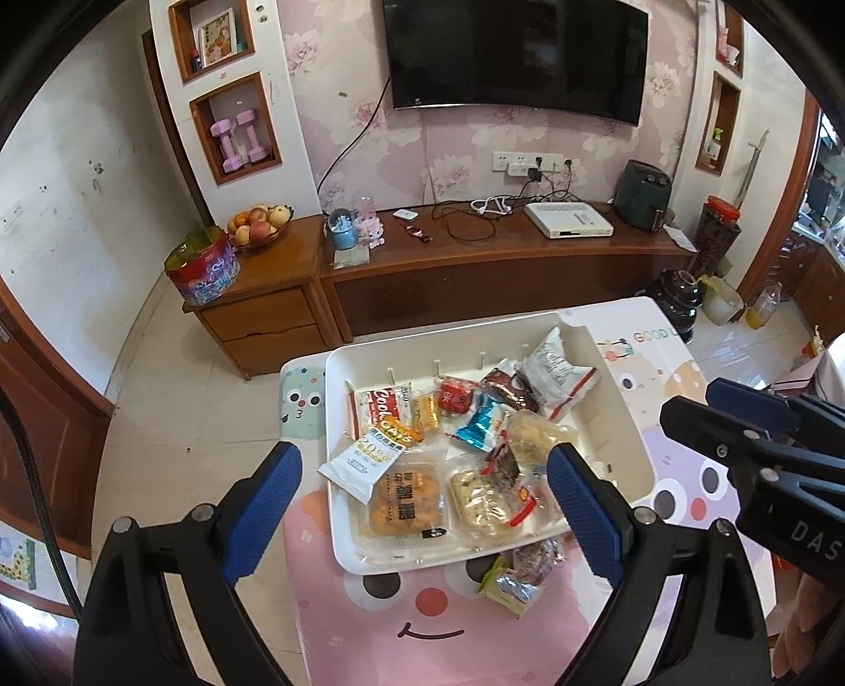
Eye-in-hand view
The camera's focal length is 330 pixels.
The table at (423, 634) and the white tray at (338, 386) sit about 30.0 centimeters from each other.
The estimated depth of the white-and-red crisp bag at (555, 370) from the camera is 35.2 centimeters.
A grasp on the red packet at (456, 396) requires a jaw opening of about 4.4 centimeters.
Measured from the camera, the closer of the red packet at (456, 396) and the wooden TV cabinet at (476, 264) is the red packet.
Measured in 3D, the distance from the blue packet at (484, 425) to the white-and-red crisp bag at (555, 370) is 10.4 centimeters.
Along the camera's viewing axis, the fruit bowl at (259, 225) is 92.8 centimeters out.
